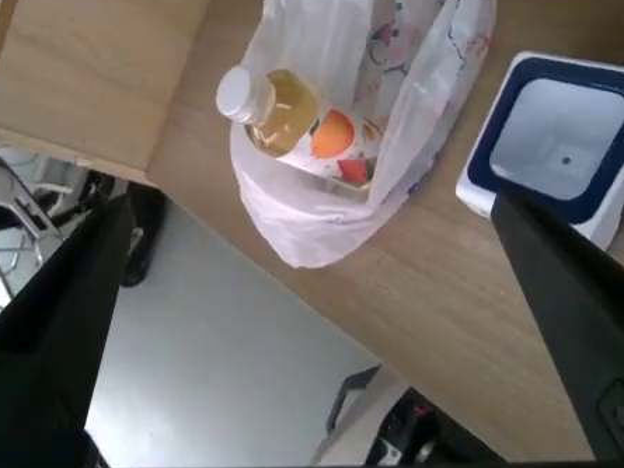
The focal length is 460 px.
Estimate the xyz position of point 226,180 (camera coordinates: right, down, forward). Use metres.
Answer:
(-0.110, -0.069, 0.578)

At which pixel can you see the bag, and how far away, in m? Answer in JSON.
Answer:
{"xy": [431, 65], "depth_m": 0.352}

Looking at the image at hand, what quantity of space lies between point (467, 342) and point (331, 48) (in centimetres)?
31.4

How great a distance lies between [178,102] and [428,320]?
52.1cm

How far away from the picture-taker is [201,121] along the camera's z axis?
0.648m

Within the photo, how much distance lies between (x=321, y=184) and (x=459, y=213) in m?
0.117

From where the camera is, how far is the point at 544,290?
4.02 inches

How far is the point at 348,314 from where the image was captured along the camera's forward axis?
0.422 meters

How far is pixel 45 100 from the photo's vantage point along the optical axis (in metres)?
0.599

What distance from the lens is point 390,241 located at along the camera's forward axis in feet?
1.350

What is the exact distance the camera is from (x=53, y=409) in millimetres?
74

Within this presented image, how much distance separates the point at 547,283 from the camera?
0.329 feet

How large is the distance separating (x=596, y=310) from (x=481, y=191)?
0.237 m

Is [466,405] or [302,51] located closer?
[466,405]

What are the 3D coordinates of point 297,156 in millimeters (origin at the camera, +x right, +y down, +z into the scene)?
(-12, -63, 369)

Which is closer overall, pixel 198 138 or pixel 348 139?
pixel 348 139

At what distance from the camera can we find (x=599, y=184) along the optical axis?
10.84 inches

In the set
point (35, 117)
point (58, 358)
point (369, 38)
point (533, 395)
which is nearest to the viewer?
point (58, 358)
